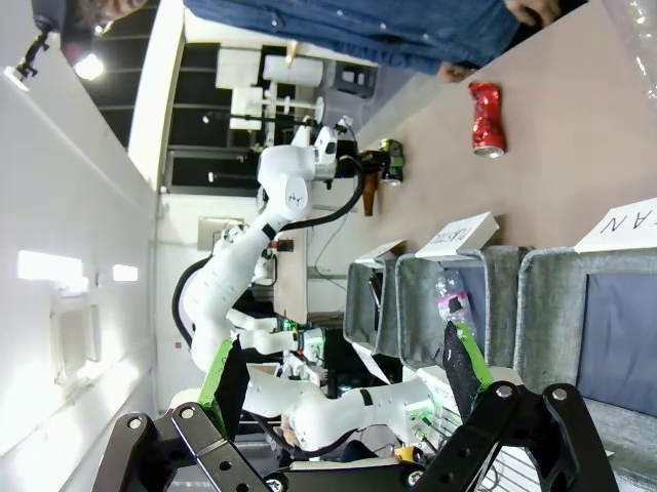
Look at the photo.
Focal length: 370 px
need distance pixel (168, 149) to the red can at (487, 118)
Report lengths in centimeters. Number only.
615.5
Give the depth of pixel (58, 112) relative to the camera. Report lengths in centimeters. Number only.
204.5
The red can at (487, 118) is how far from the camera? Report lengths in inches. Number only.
21.6
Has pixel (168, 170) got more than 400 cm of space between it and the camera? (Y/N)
Y
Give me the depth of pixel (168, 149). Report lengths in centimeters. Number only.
573.4
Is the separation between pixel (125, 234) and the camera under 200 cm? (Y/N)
N
